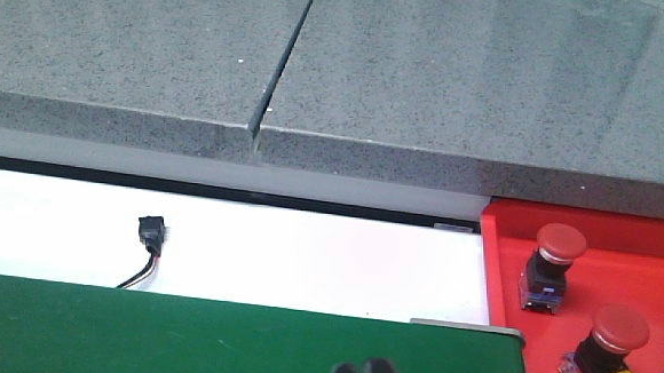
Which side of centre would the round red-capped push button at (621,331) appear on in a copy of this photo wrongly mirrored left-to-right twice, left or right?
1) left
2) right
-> 2) right
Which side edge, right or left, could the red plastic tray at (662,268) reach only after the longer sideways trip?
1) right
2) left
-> 2) left
